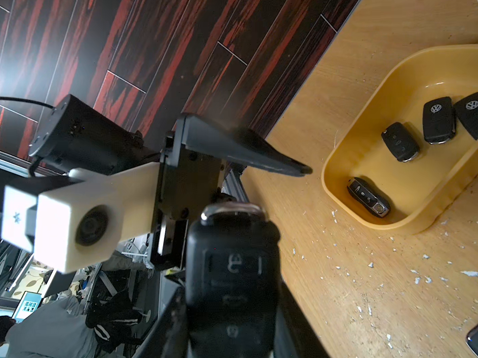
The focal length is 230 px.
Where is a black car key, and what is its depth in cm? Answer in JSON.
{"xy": [440, 121], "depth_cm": 31.7}
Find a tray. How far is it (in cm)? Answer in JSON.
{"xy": [455, 71], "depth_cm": 32.0}
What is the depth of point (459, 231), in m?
0.27
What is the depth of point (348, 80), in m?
0.53
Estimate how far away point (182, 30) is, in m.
0.62
